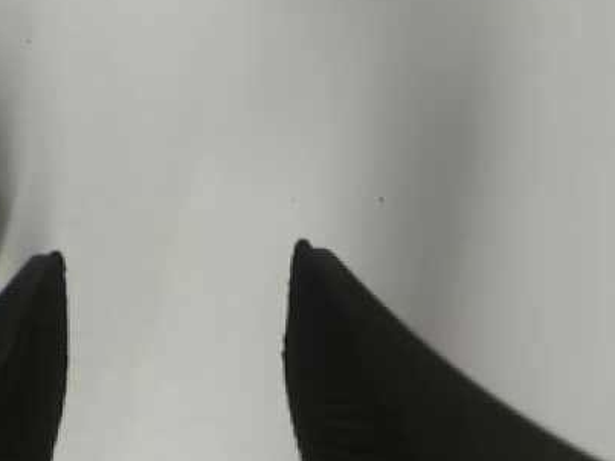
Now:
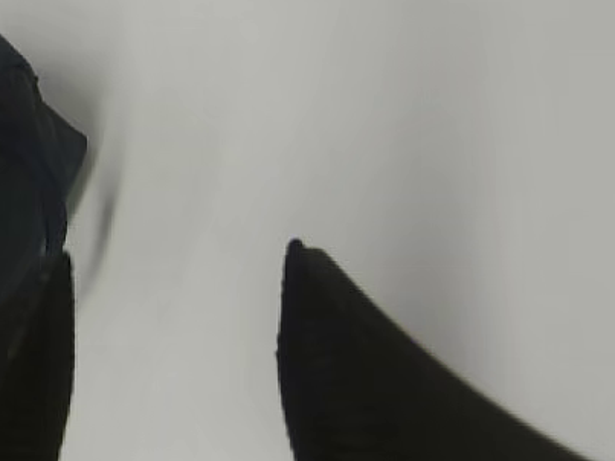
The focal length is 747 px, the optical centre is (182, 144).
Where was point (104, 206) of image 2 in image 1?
hidden
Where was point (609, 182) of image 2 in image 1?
out of view
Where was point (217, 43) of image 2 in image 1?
[179, 33]
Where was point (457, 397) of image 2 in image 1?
on the gripper
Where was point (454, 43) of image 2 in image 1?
[528, 38]
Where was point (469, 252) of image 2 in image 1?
[523, 377]
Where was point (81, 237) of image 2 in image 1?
out of view
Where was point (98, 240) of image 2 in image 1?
hidden
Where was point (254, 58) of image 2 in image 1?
[232, 60]
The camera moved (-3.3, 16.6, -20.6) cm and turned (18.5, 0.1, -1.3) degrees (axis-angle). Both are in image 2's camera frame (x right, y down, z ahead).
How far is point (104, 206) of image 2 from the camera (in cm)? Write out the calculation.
In image 1: hidden, so can't triangulate
Estimated depth ≈ 58.5 cm
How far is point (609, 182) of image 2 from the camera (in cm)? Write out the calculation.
In image 1: out of view, so can't triangulate
Estimated depth ≈ 55.4 cm
